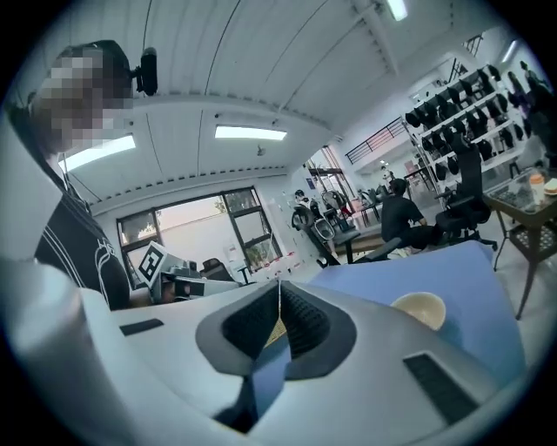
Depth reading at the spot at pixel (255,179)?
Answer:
Somewhere near 373 centimetres.
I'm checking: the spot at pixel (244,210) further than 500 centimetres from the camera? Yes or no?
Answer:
No
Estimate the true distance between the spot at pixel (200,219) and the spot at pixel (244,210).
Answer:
About 119 centimetres apart.
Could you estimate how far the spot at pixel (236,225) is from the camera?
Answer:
Somewhere near 329 centimetres.
